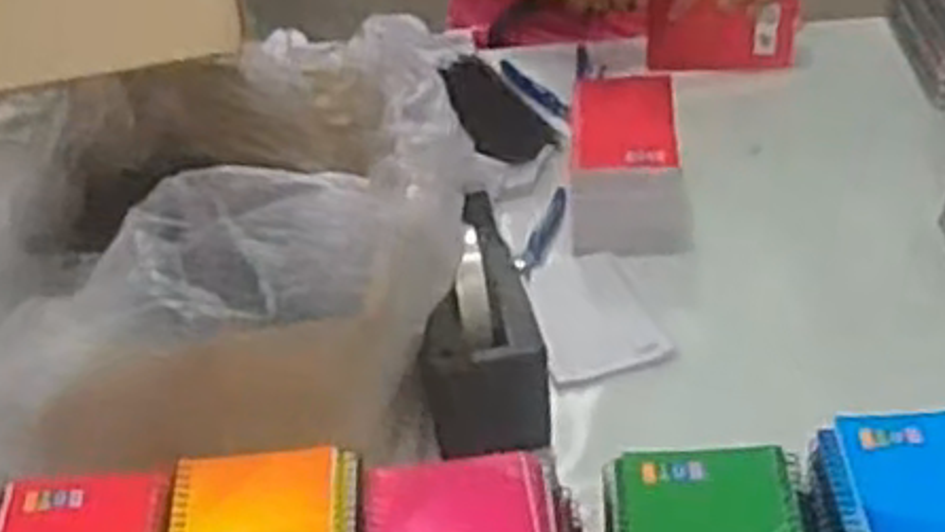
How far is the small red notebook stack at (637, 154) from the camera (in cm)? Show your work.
Endpoints: (624, 75), (632, 256)
True span ≈ 14.4 cm
Span in pixels = √((632 - 624)² + (256 - 75)²) = 181 px
Focal length ≈ 1310 px
Depth = focal length × true span / span in pixels = 1310 × 14.4 / 181 = 104.2 cm
